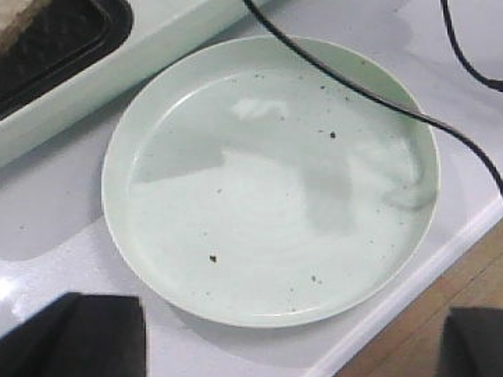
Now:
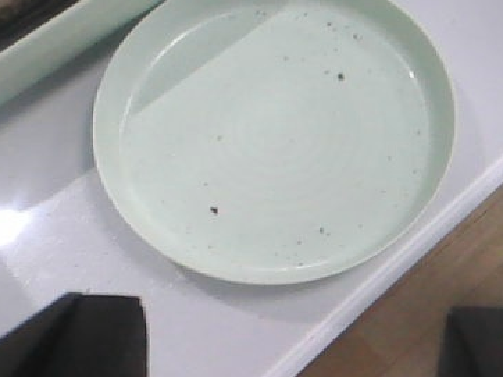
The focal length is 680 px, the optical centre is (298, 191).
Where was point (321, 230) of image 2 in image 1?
[313, 277]
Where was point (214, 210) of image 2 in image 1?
[213, 258]
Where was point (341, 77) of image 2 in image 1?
[333, 135]
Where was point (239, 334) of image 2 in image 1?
[236, 376]
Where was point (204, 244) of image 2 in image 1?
[204, 289]
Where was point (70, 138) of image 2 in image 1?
[78, 190]
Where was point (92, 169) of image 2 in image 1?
[100, 218]
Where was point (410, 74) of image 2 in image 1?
[398, 134]
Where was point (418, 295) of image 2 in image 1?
[409, 361]
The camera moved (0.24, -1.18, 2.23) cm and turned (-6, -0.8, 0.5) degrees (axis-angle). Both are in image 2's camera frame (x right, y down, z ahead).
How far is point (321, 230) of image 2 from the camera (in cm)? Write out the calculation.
In image 1: (313, 277)
Lens distortion: small
Without the rotation = (313, 277) rotated by (6, 0.8, -0.5) degrees = (323, 205)
Shift in y = 205 - 230 = -25 px
Pixels from centre = 205 - 191 = 14 px
Depth = (focal length × move down - pixels from centre × move ahead) / shift = (680 × (-1.18) - 14 × 2.23) / (-25) = (-802.4 - 31.22) / (-25) = -833.62 / (-25) = 33.3 cm
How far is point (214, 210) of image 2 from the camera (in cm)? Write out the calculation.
In image 1: (213, 258)
Lens distortion: small
Without the rotation = (213, 258) rotated by (6, 0.8, -0.5) degrees = (223, 187)
Shift in y = 187 - 210 = -23 px
Pixels from centre = 187 - 191 = -4 px
Depth = (focal length × move down - pixels from centre × move ahead) / shift = (680 × (-1.18) - (-4) × 2.23) / (-23) = (-802.4 - (-8.92)) / (-23) = -793.48 / (-23) = 34.5 cm
